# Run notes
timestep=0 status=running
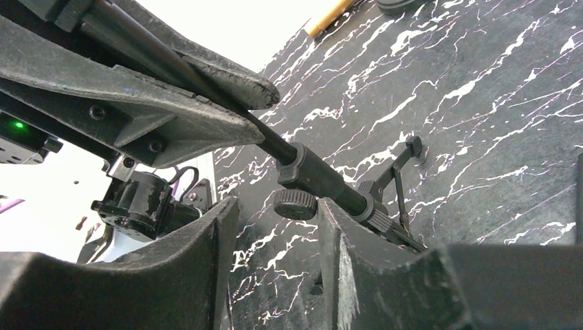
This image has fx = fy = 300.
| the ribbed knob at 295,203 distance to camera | 14 centimeters |
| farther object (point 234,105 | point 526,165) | point 526,165 |
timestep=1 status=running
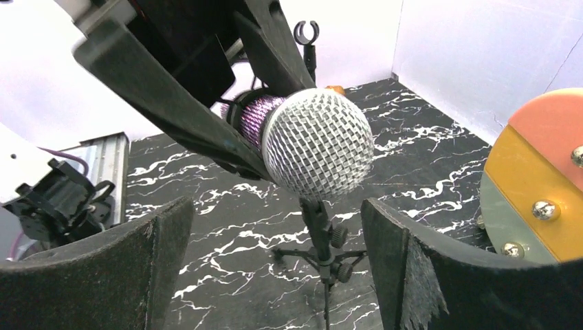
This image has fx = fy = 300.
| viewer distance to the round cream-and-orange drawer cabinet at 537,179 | 32 centimeters |
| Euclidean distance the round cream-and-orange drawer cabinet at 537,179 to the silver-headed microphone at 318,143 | 33 centimeters |
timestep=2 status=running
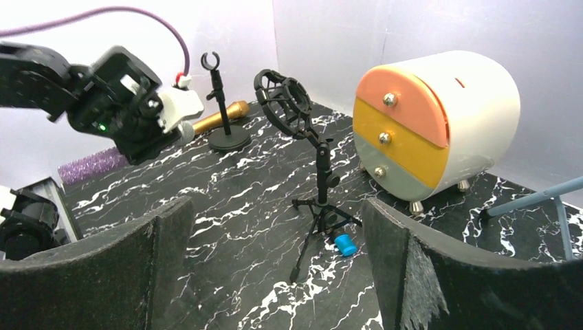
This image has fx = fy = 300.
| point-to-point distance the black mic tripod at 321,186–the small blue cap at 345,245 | 12 centimeters |
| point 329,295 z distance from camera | 44 centimeters |
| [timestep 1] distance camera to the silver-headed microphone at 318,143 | 12 centimeters |
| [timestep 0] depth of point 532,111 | 24 centimeters |
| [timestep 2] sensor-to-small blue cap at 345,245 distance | 49 centimeters |
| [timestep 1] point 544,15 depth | 48 centimeters |
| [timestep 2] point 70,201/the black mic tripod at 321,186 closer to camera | the black mic tripod at 321,186 |
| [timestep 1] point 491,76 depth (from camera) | 59 centimeters |
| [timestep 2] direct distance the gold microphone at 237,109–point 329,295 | 60 centimeters |
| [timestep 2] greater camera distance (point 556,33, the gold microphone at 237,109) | the gold microphone at 237,109 |
